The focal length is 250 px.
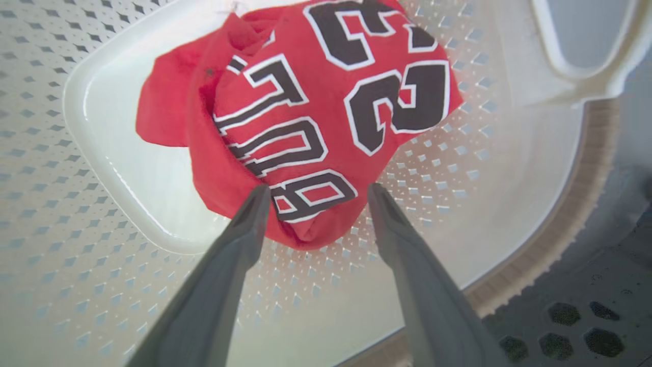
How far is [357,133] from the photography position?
13.5 cm

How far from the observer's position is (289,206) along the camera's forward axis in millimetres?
145

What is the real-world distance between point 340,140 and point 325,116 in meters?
0.015

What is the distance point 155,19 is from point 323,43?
147 mm

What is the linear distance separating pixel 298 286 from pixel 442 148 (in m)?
0.132

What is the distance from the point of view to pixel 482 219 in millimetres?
128

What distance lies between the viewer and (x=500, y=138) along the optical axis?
0.431 ft

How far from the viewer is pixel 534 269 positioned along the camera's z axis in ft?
0.327

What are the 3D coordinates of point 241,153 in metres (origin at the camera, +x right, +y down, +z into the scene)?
(-0.048, -0.014, 0.147)

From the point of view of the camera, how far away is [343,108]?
130 millimetres

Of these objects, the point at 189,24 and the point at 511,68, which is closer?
the point at 511,68

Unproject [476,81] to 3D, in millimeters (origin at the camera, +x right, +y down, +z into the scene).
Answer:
(85, -53, 137)

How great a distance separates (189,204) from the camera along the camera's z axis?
22.7cm

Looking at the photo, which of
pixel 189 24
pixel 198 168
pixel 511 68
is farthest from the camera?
pixel 189 24

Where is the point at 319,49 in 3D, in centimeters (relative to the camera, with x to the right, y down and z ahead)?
(-0.2, -6.3, 12.2)

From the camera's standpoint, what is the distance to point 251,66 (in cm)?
12.0

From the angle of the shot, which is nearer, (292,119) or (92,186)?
(292,119)

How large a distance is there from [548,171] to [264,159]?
0.459 feet

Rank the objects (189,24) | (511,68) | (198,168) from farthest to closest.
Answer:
(189,24) > (198,168) > (511,68)

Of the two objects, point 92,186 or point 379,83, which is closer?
point 379,83

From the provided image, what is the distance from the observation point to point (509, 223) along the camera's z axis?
4.60 inches

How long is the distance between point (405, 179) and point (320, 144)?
83mm
